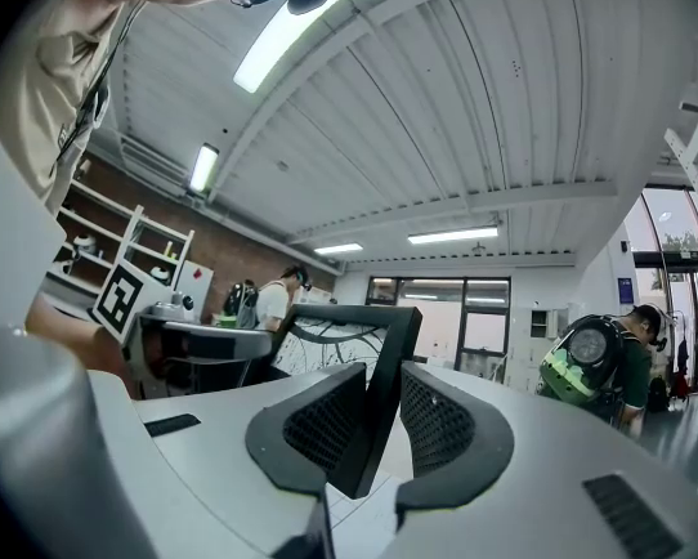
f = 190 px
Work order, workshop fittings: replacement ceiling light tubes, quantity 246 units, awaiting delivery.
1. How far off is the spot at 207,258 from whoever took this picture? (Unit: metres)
3.80
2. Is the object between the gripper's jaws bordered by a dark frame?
Yes, the object between the jaws has a dark frame.
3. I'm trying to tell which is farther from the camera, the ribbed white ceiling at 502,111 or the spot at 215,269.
spot at 215,269
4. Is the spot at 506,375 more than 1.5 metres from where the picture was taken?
Yes.
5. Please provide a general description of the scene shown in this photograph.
The photograph presents a wide-angle view of an indoor workspace, with a gripper holding a dark-framed object in the foreground. People wearing equipment on their backs and heads are working at either side of the room. Shelving stands along the left, and windows are visible at the back and on the right.
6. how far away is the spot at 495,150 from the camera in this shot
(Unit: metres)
1.24
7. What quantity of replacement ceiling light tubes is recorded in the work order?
The work order records a quantity of 246 units.
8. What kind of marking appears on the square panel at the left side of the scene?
The panel bears a black-and-white, blocky square pattern resembling a fiducial marker.
